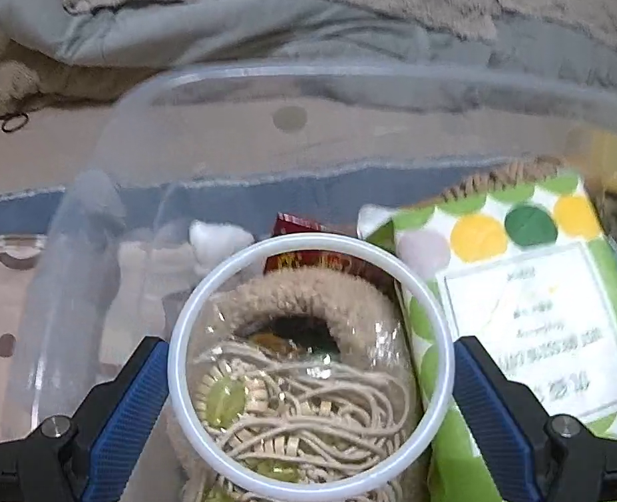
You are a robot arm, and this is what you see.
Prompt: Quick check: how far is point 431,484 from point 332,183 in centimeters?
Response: 18.0

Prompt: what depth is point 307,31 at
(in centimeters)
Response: 50.8

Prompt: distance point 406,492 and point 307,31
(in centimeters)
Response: 54.5

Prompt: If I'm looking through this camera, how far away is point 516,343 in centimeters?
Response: 14.0

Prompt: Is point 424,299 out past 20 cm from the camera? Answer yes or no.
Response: No.

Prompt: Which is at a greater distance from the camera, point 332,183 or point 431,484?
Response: point 332,183

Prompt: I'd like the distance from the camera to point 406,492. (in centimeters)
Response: 12.9

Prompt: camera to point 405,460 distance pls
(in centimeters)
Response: 9.7

